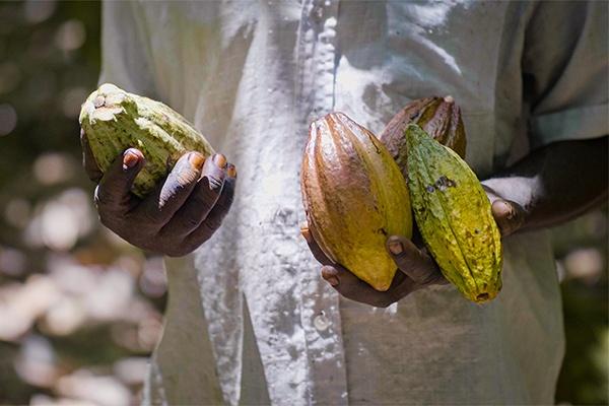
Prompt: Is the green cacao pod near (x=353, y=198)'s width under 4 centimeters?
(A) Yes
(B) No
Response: B

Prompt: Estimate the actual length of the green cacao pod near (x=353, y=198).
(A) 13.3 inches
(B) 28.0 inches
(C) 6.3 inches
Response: C

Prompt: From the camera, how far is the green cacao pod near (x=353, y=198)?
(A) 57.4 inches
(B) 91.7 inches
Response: A

